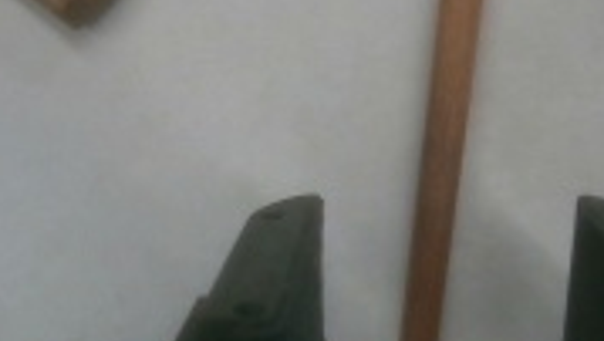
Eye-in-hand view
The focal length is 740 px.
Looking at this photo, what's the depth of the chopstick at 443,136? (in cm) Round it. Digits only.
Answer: 13
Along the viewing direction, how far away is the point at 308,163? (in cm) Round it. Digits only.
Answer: 13
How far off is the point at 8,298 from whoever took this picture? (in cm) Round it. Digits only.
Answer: 14
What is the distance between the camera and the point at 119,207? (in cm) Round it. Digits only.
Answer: 13
